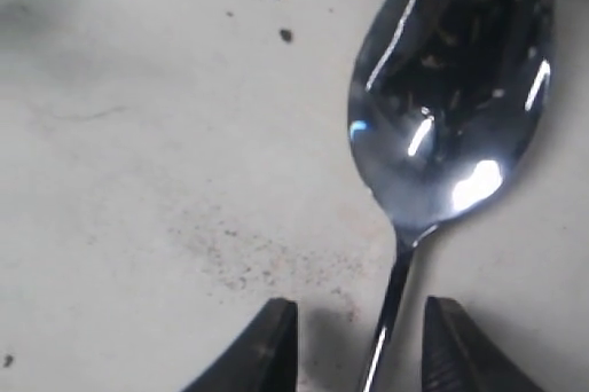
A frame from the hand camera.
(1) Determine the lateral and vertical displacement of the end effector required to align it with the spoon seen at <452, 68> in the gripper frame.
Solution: 1.7 centimetres to the right and 5.6 centimetres up
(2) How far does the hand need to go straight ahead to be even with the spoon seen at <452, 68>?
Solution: ~0.7 centimetres
